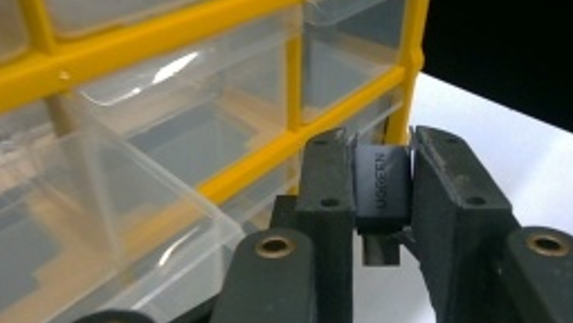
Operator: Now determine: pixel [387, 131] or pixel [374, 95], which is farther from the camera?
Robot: Pixel [387, 131].
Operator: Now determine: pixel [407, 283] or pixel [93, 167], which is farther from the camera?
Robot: Pixel [407, 283].
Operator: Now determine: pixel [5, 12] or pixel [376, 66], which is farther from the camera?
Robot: Pixel [376, 66].
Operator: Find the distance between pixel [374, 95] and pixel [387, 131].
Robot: 6.9 centimetres.
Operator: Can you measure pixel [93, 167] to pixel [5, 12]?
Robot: 5.5 centimetres.
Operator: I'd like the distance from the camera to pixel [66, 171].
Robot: 17.4 centimetres.
